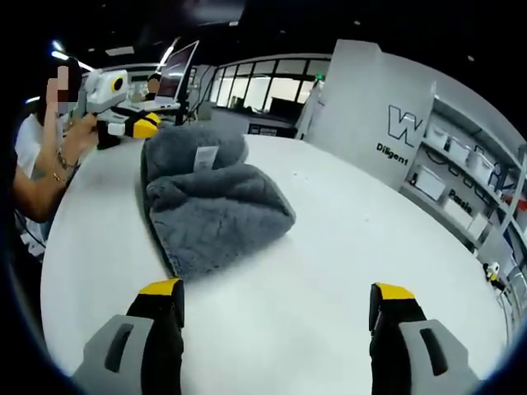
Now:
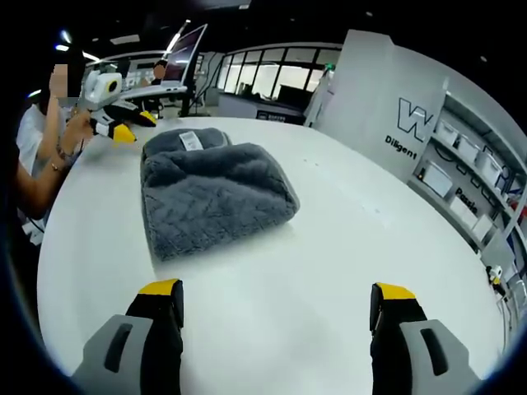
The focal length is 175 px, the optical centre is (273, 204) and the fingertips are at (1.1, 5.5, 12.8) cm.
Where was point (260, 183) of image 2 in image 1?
[258, 200]
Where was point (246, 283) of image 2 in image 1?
[250, 294]
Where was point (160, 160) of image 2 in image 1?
[164, 185]
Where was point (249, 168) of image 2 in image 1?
[246, 187]
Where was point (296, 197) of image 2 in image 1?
[292, 210]
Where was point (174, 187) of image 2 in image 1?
[180, 210]
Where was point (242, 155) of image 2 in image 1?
[239, 176]
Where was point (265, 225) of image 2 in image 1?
[265, 239]
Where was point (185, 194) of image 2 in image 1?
[195, 218]
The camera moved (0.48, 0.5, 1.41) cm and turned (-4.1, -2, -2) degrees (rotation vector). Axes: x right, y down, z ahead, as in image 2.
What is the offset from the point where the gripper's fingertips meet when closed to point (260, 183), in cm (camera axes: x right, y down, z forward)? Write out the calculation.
Same point in image 1: (258, 200)
Lens distortion: small
Without the rotation = (258, 200) rotated by (4.1, 2, 2) degrees = (264, 187)
Shift in x = 264 − 260 = 4 px, too small to triangulate
Depth by eye ≈ 20.6 cm
Right of the camera = (x − centre x) × depth / focal length = (260 − 273) × 20.6 / 175 = -1.5 cm
Down from the camera = (y − centre y) × depth / focal length = (183 − 204) × 20.6 / 175 = -2.5 cm
From the fingertips = (right, down, depth) − fingertips = (-1.5, -2.5, 20.6) − (1.1, 5.5, 12.8) = (-2.6, -8.0, 7.8) cm
Would the fingertips close on that exact spot? no
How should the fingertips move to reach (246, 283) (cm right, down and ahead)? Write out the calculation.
Same point in image 1: (250, 294)
Lens distortion: small
Without the rotation = (250, 294) rotated by (4.1, 2, 2) degrees = (254, 278)
Shift in x = 254 − 246 = 8 px, too small to triangulate
Depth by eye ≈ 14.8 cm
Right of the camera ≈ -2.5 cm
Down from the camera ≈ 7.2 cm
From the fingertips = (right, down, depth) − fingertips = (-2.5, 7.2, 14.8) − (1.1, 5.5, 12.8) = (-3.6, 1.7, 2.0) cm
Would the fingertips close on that exact spot? no
